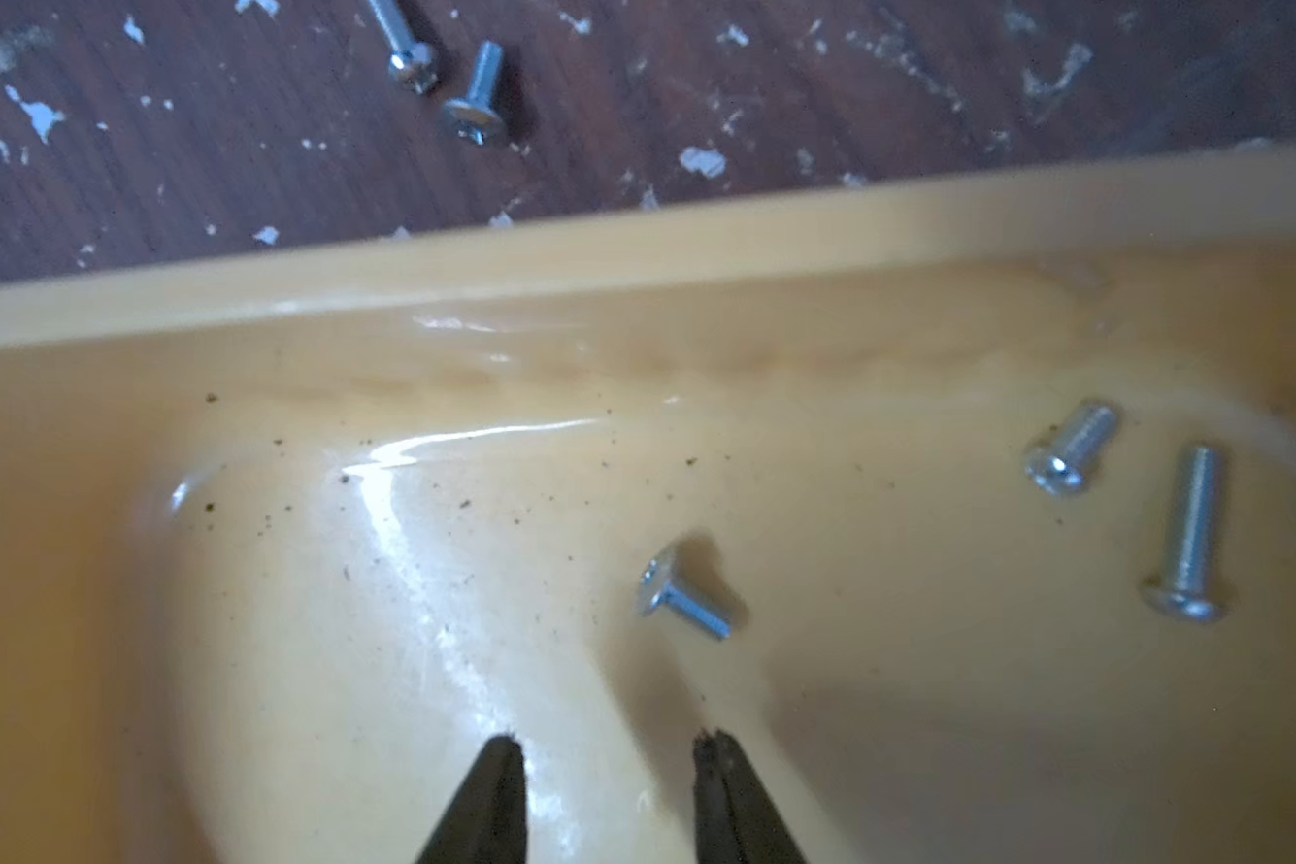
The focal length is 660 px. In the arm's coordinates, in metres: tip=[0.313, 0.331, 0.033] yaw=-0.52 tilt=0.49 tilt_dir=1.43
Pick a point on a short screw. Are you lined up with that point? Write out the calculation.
Short screw: at (1061, 461)
Spot straight below the gripper: (625, 714)
Error right in the picture ≈ 0.066 m
Error up in the picture ≈ 0.045 m
Picture right, in the arm's axes = (cos(yaw), sin(yaw)) = (cos(-0.52), sin(-0.52)) = (0.868, -0.497)
Picture up, in the arm's axes = (-sin(yaw), cos(yaw)) = (0.497, 0.868)
Move = error right × picture right + error up × picture up = 0.066 × (0.868, -0.497) + 0.045 × (0.497, 0.868) = (0.080, 0.006) m
Target = tip + move = (0.313, 0.331) + (0.080, 0.006) = (0.393, 0.337) m
Distance to move = √(0.080² + 0.006²) = 0.080 m
Lined up (within 0.02 m)? 0.080 ≥ 0.02, so no
